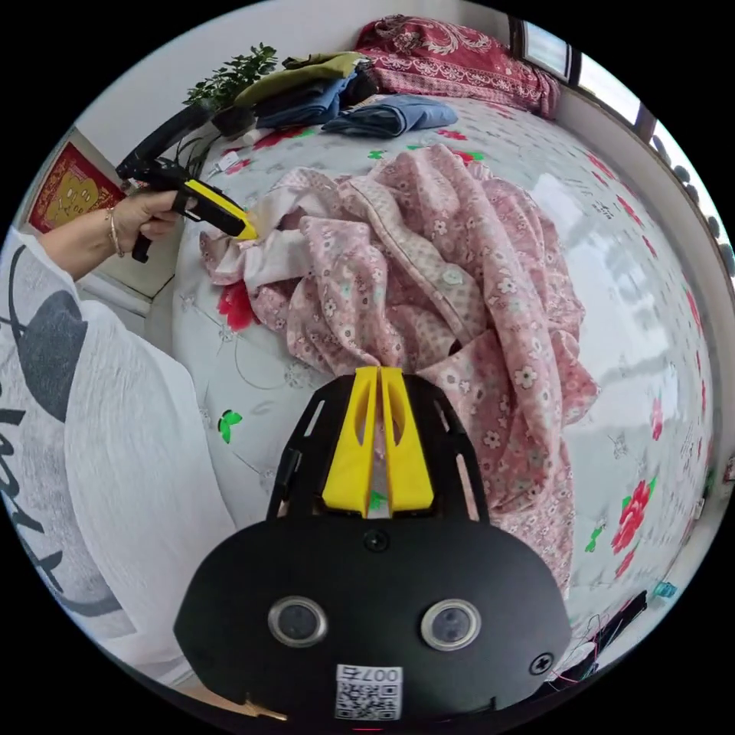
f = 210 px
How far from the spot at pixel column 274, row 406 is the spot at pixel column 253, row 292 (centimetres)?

11.3 centimetres

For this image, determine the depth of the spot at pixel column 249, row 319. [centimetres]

20.0 centimetres

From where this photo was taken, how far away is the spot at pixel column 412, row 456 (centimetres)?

7.0 centimetres

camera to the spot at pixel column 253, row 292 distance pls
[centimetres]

18.5 centimetres

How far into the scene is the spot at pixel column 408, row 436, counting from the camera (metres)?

0.077 metres

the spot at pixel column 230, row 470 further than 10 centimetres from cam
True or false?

True

